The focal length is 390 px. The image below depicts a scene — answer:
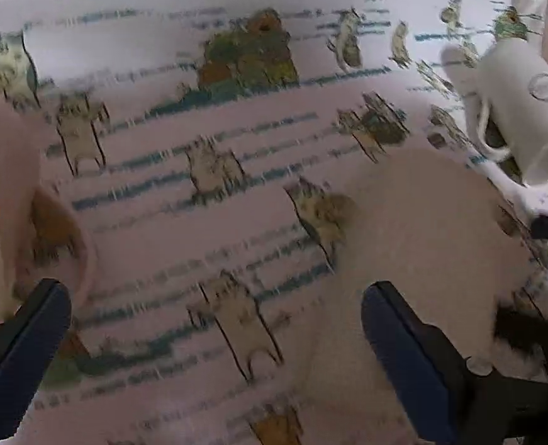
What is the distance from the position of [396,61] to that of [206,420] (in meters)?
0.31

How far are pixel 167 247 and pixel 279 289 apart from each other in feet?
0.19

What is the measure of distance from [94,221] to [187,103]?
0.09 metres

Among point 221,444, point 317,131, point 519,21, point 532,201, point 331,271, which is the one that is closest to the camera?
point 221,444

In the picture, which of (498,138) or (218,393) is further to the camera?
(498,138)

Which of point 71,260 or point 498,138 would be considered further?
point 498,138

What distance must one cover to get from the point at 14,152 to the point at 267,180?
132 mm

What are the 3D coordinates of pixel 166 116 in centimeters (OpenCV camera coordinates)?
(-6.3, -6.2, 21.6)

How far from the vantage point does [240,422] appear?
0.15 m

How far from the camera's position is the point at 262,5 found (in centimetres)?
20.7

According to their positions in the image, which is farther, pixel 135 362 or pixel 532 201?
pixel 532 201

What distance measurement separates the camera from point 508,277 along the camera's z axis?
226mm

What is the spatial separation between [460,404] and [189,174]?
0.563 feet

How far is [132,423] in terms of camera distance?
0.457 feet

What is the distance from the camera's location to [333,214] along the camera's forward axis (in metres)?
0.21

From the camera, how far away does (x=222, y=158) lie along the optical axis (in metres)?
0.21

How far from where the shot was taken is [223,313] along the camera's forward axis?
0.17 metres

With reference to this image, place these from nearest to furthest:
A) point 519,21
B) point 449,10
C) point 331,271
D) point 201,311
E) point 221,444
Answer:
point 221,444 < point 201,311 < point 331,271 < point 449,10 < point 519,21

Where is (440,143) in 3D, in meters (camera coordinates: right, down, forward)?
(0.126, -0.055, 0.267)

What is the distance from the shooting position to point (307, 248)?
200 millimetres

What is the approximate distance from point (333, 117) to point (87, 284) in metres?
0.18

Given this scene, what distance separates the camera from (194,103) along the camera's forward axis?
0.740 feet

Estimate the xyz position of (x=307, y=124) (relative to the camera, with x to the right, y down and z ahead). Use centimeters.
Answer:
(2.2, -6.2, 24.3)
